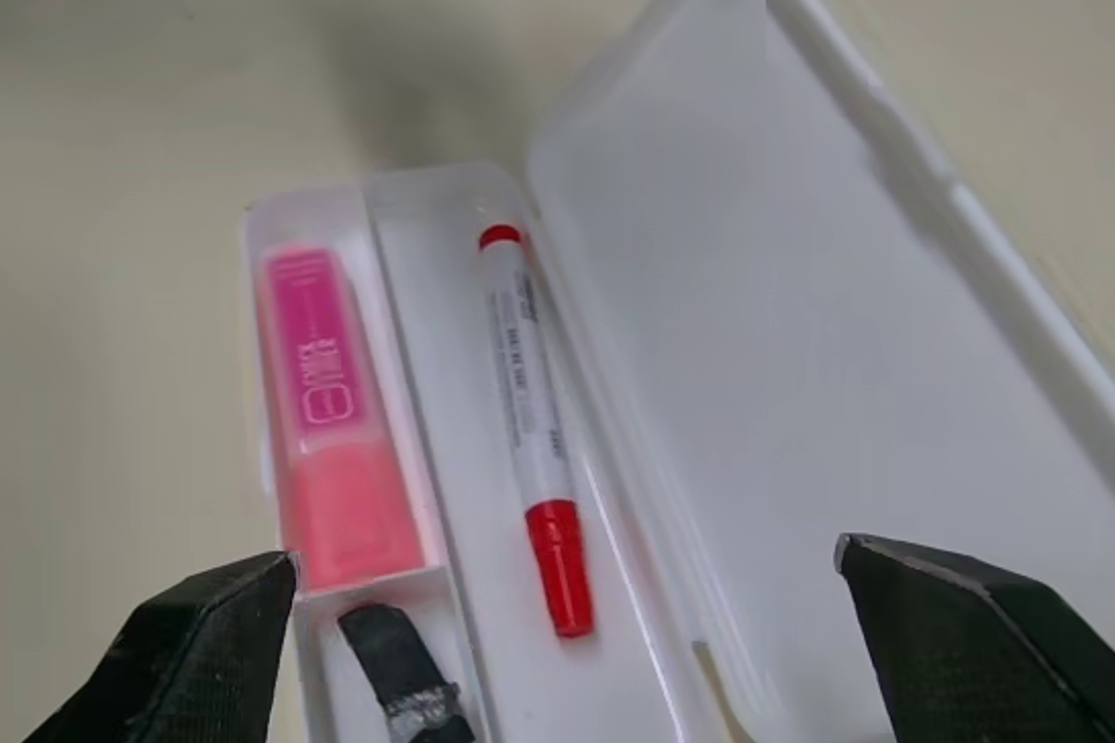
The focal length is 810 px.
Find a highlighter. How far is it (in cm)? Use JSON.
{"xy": [344, 497], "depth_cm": 19.9}
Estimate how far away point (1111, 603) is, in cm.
13.2
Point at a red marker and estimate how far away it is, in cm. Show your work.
Location: (542, 470)
Opposite edges: (508, 436), (561, 426)
Size in the image = sqrt((561 - 508)^2 + (436 - 426)^2) = 54 px
Real size ≈ 1.4 cm
Depth = focal length * real size / size in the image = 810 * 1.4 / 54 = 21.0 cm
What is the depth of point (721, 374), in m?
0.196
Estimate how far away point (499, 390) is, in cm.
22.6
